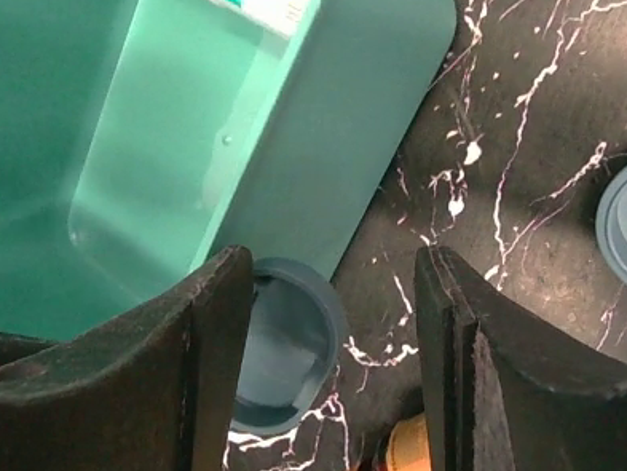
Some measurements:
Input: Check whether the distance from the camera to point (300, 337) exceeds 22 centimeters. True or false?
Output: False.
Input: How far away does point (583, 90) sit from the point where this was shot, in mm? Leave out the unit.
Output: 213
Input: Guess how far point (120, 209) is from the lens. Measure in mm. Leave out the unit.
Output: 321
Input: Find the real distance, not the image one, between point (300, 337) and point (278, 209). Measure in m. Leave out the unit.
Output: 0.034
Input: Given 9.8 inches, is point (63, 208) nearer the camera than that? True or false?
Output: False.
